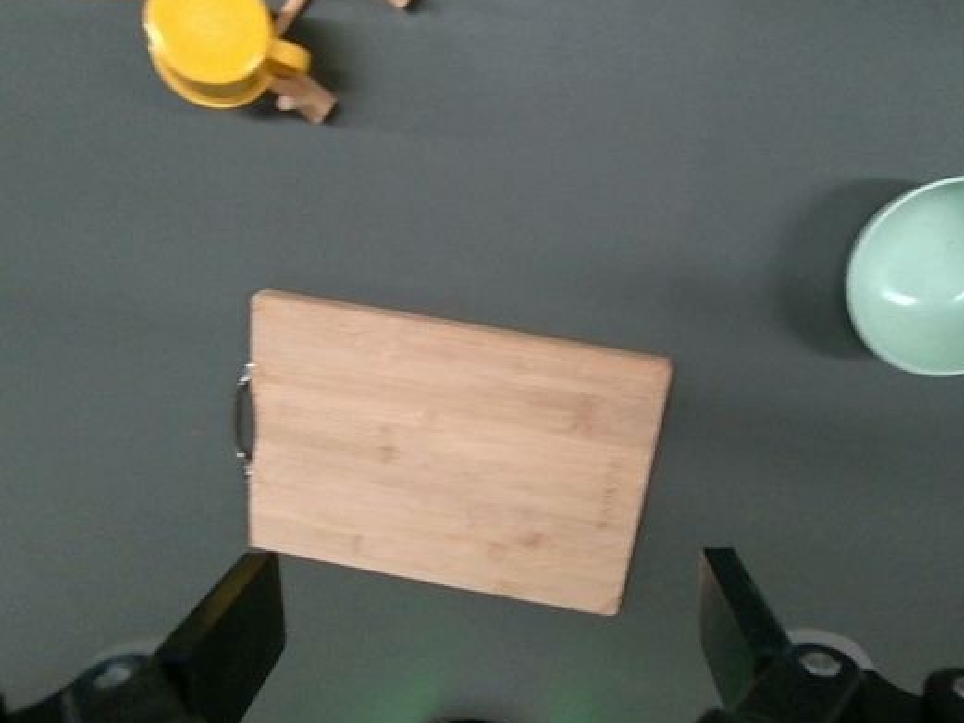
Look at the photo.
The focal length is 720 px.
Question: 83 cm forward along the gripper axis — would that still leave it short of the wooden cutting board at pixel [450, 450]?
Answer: No

